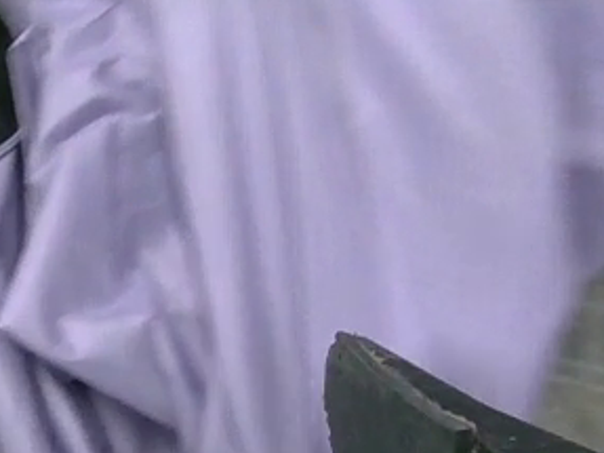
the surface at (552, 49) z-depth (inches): 6.3
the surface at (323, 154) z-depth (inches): 6.3
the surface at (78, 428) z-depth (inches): 6.4
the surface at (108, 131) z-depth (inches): 6.6
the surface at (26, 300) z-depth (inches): 6.1
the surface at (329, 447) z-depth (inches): 6.5
